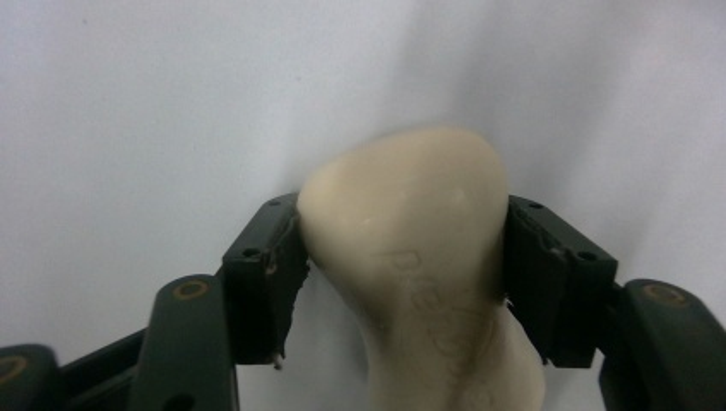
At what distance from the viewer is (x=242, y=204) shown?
10.9 cm

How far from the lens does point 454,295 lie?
7.8 cm

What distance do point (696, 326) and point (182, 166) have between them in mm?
115

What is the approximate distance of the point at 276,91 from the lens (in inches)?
3.97

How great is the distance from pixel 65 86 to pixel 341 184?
0.08m

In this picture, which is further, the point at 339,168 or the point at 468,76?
the point at 468,76

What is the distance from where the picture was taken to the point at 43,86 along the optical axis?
9.7 cm

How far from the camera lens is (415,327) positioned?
3.09 inches

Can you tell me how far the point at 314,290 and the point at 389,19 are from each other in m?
0.08

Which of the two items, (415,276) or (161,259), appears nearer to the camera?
(415,276)

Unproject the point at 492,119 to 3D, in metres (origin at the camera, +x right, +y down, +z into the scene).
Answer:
(0.037, -0.025, 0.106)

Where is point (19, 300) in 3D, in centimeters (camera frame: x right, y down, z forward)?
(-10.6, 2.9, 11.4)

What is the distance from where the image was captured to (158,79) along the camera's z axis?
0.323 ft

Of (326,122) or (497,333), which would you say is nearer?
(497,333)

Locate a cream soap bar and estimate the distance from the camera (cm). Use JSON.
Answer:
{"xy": [411, 249], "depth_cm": 7.4}

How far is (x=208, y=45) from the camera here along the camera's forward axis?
9.7cm

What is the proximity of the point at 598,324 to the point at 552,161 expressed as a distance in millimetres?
58

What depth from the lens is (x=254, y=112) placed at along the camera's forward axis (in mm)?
102
